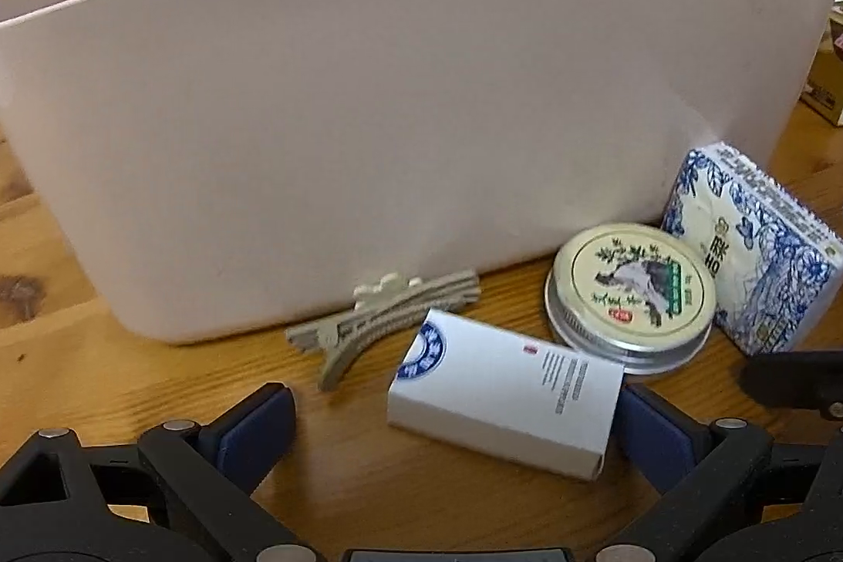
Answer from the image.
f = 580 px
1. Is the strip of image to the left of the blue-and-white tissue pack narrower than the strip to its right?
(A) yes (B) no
B
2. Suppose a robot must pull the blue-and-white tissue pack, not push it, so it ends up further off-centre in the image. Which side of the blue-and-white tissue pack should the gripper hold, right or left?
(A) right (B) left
A
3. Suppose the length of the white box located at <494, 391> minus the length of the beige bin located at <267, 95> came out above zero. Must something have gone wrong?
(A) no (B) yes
B
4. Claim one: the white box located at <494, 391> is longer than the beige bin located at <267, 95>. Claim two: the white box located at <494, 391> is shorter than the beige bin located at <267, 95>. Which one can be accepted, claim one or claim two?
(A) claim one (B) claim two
B
